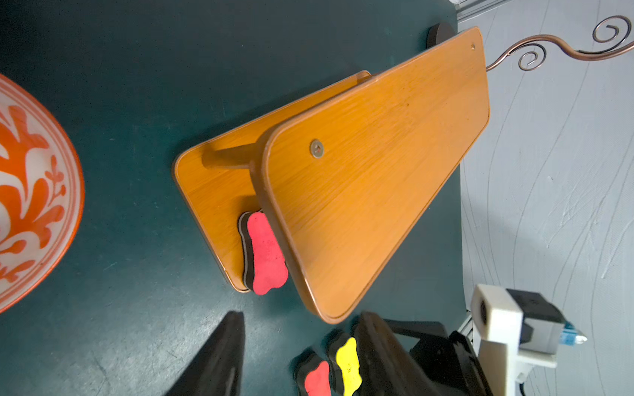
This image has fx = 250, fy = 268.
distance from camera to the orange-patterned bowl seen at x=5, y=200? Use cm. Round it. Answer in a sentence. The range from the camera to the orange-patterned bowl seen at x=5, y=200 is 13 cm.
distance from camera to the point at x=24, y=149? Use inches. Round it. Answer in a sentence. In this image, the depth of the point at x=24, y=149 is roughly 5 in.
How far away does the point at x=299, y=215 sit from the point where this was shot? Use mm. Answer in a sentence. The range from the camera to the point at x=299, y=215 is 108 mm.
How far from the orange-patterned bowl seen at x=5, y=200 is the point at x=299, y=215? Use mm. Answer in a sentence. The orange-patterned bowl seen at x=5, y=200 lies at a distance from the point at x=299, y=215 of about 165 mm.
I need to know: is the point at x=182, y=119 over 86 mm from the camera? yes
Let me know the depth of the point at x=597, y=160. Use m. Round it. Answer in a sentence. The point at x=597, y=160 lies at roughly 0.51 m from the camera.
